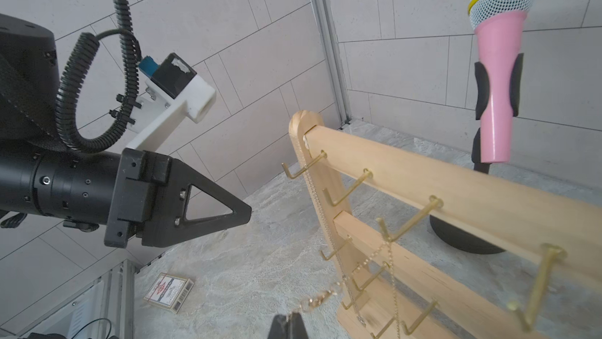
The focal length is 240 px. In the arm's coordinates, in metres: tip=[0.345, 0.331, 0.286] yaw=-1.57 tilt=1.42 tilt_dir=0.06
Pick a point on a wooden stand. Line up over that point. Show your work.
Wooden stand: at (522, 219)
Spot straight below the gripper: below the picture
Gap right in the picture ≈ 0.092 m
Gap up in the picture ≈ 0.018 m
Picture right, in the arm's axes = (cos(yaw), sin(yaw)) = (cos(-1.57), sin(-1.57)) = (0.001, -1.000)
Picture up, in the arm's axes = (-sin(yaw), cos(yaw)) = (1.000, 0.001)
Move = gap right * picture right + gap up * picture up = 0.092 * (0.001, -1.000) + 0.018 * (1.000, 0.001) = (0.018, -0.092) m
Goal = tip + move = (0.345, 0.331) + (0.018, -0.092) = (0.363, 0.239) m
Distance to move = sqrt(0.018^2 + (-0.092)^2) = 0.094 m
Lined up already (within 0.02 m)? 0.094 >= 0.02, so no
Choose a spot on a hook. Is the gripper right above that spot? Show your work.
Hook: at (554, 254)
Spot straight below the gripper: below the picture
Gap right in the picture ≈ 0.096 m
Gap up in the picture ≈ 0.008 m
Picture right, in the arm's axes = (cos(yaw), sin(yaw)) = (cos(-1.57), sin(-1.57)) = (0.001, -1.000)
Picture up, in the arm's axes = (-sin(yaw), cos(yaw)) = (1.000, 0.001)
Move = gap right * picture right + gap up * picture up = 0.096 * (0.001, -1.000) + 0.008 * (1.000, 0.001) = (0.008, -0.096) m
Goal = tip + move = (0.345, 0.331) + (0.008, -0.096) = (0.353, 0.235) m
Distance to move = sqrt(0.008^2 + (-0.096)^2) = 0.096 m
Lined up (within 0.02 m)? 0.096 >= 0.02, so no
